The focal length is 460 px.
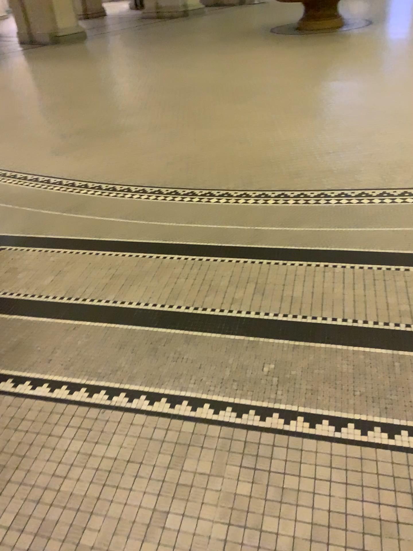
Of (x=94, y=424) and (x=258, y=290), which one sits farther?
(x=258, y=290)

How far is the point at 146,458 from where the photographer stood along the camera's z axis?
4.76 feet

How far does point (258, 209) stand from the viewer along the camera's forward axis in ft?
9.30

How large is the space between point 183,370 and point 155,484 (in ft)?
1.52

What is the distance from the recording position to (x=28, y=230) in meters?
2.92

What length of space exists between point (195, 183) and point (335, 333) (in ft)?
5.80

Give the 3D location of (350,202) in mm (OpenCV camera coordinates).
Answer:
(885, -410, 2781)

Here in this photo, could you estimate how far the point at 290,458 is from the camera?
4.58ft

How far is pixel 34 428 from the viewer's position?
5.21ft

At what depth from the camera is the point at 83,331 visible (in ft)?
6.60

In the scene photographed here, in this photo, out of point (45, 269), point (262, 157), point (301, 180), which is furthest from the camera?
point (262, 157)

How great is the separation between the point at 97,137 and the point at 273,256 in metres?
2.74

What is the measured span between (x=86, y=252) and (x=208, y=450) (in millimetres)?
1500

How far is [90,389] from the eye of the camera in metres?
1.71

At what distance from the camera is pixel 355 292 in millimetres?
2035

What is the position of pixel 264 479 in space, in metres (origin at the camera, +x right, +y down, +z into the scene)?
(0.17, 0.62, 1.35)

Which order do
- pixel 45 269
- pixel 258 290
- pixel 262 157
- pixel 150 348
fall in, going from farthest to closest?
pixel 262 157, pixel 45 269, pixel 258 290, pixel 150 348

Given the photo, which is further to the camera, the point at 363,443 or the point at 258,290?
the point at 258,290

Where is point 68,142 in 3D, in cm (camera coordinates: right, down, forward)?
(-131, -122, 436)

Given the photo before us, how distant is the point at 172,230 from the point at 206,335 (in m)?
0.97

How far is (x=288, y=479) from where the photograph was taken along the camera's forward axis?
1343 mm

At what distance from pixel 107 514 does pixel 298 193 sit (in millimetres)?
2215

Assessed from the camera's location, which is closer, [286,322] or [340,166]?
[286,322]
